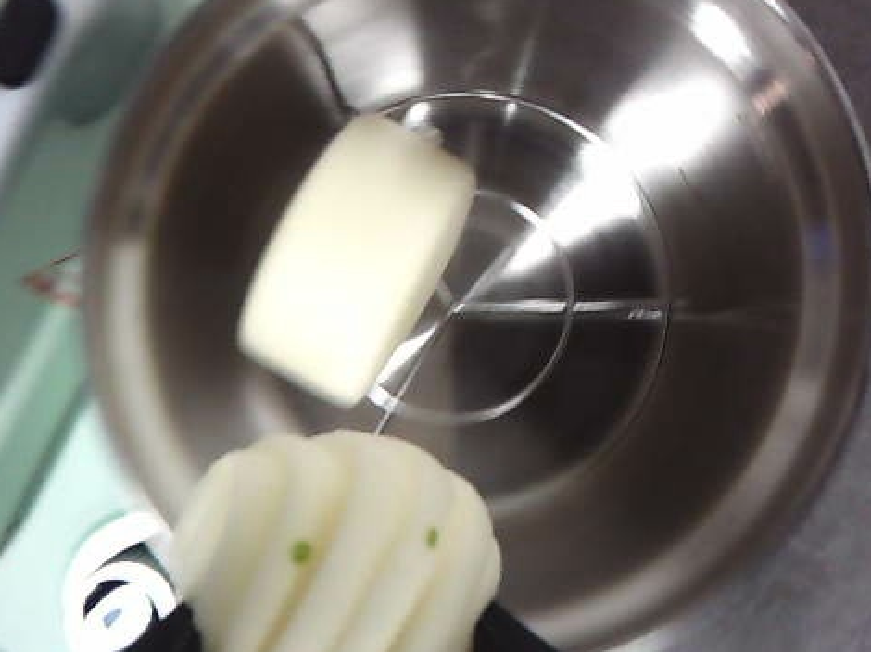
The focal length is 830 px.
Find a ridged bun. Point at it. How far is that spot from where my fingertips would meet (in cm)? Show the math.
Where the fingertips would meet: pixel (338, 620), depth ≈ 12.3 cm
Ridged bun: pixel (336, 617), depth ≈ 10.9 cm
Forward = object depth - fingertip depth = 10.9 - 12.3 = -1.4 cm
Right of the fingertips ≈ 0.0 cm
Down from the fingertips ≈ -0.4 cm
Straight-line distance = sqrt(forward^2 + right^2 + down^2) = sqrt((-1.4)^2 + 0.0^2 + (-0.4)^2) = 1.5 cm
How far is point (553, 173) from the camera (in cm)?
21.4
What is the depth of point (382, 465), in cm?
11.9
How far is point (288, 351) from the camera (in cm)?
18.8
